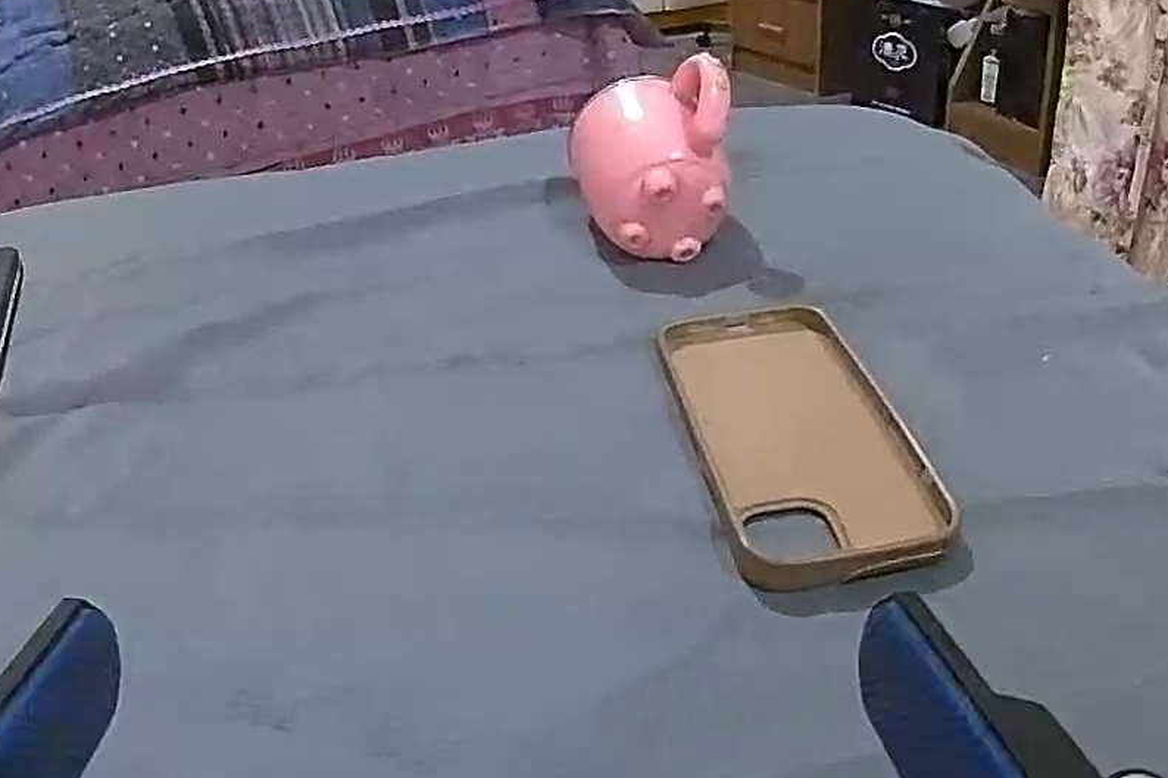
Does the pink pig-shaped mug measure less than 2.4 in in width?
nope
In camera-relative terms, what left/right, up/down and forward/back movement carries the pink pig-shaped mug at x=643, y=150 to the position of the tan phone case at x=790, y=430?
right: 1.4 in, then down: 4.9 in, then back: 4.0 in
